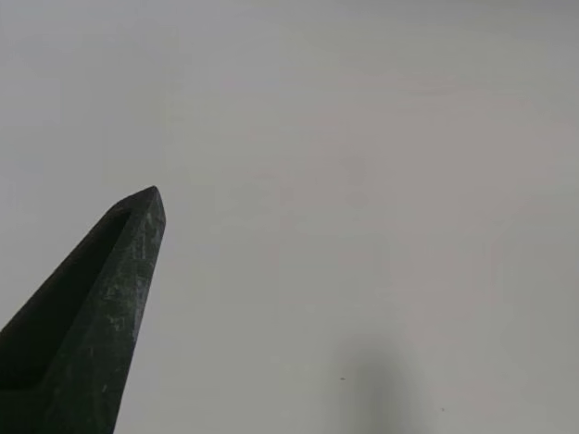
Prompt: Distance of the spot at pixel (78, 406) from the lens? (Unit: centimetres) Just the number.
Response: 8.1

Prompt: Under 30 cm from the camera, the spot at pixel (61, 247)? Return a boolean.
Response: true

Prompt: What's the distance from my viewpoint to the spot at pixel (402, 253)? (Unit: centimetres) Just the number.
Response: 22.9

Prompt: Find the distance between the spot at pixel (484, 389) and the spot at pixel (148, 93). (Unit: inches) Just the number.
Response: 8.8

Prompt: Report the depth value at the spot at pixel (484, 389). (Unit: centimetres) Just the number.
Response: 18.6

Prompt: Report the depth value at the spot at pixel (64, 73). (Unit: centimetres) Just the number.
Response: 33.3

